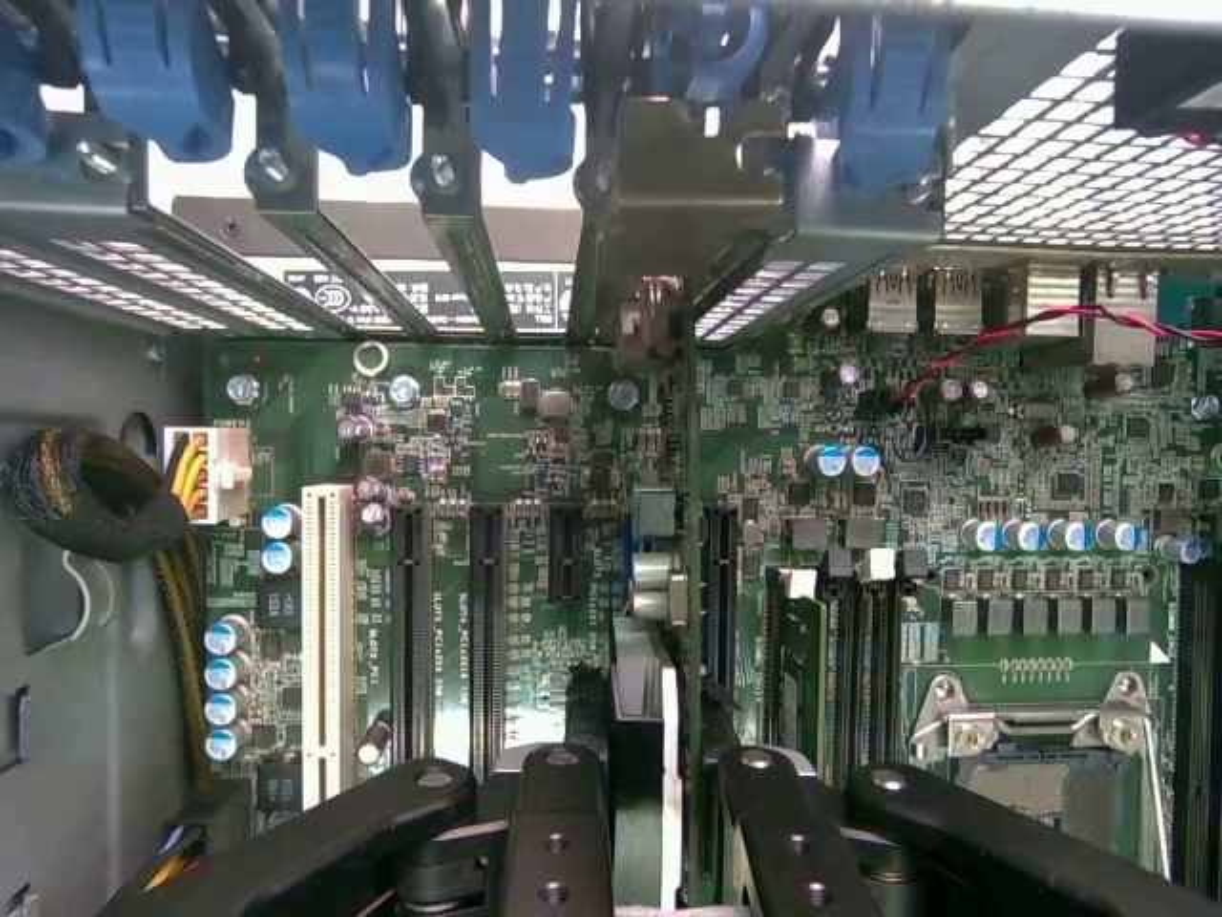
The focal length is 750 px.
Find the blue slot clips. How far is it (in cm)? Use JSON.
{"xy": [518, 79], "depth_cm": 8.1}
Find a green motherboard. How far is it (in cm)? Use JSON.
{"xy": [480, 440], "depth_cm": 20.2}
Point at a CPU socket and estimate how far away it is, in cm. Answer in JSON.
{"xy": [1041, 734], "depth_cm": 21.4}
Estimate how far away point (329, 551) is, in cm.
18.9
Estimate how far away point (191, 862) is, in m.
0.175
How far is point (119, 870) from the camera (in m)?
0.170
